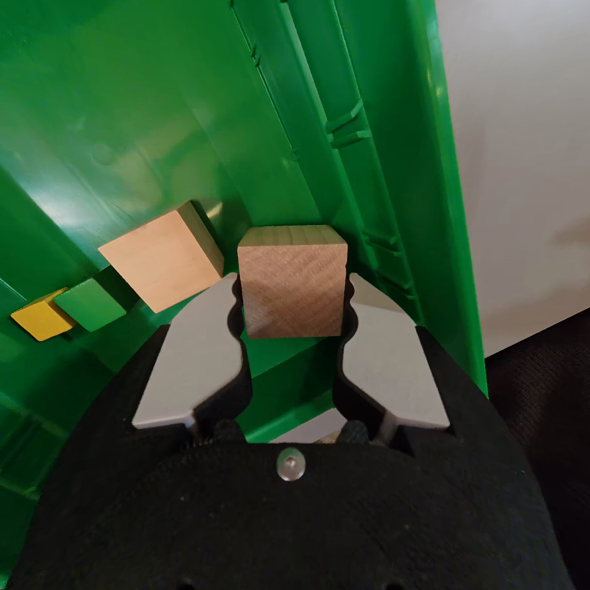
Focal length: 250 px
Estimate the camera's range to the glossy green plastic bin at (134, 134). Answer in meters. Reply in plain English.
0.127 m.
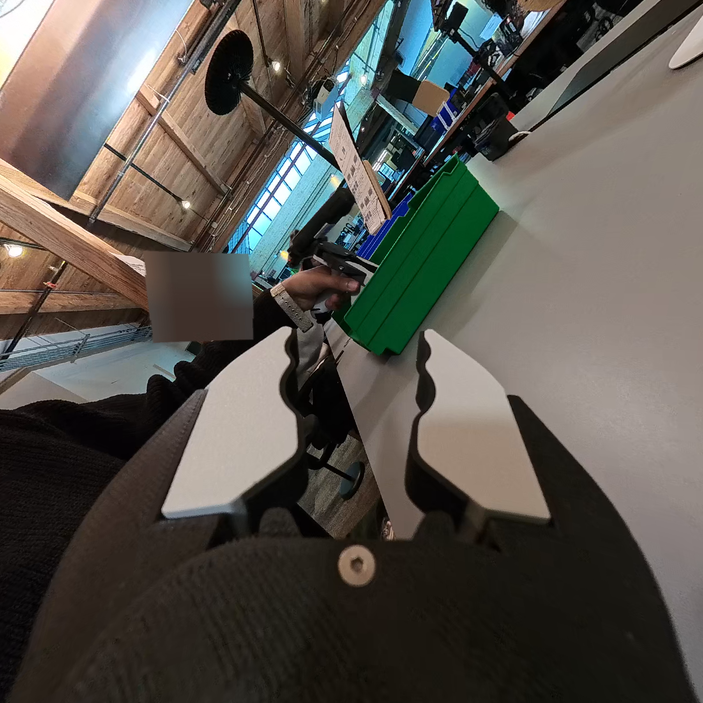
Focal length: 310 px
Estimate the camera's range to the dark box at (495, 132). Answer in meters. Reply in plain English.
0.599 m.
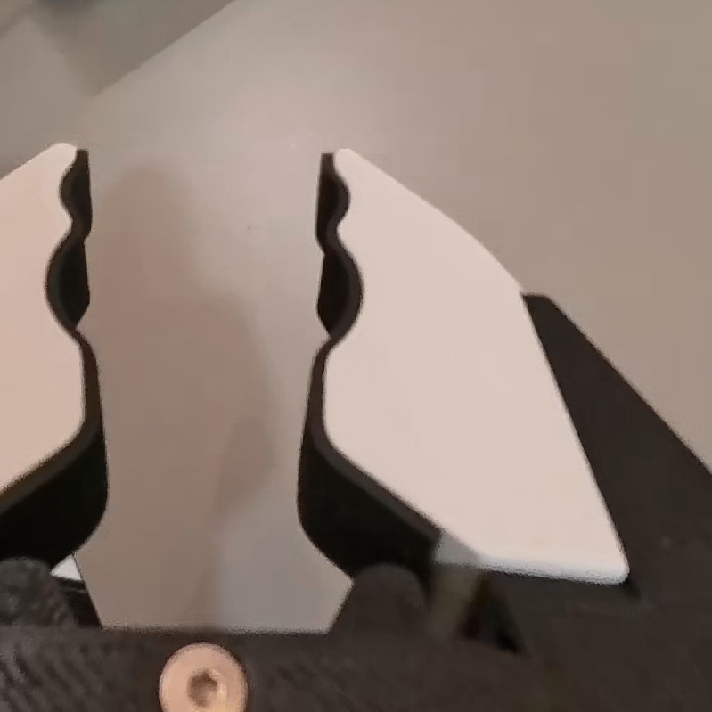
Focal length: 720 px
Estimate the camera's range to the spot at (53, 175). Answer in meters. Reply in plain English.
0.105 m.
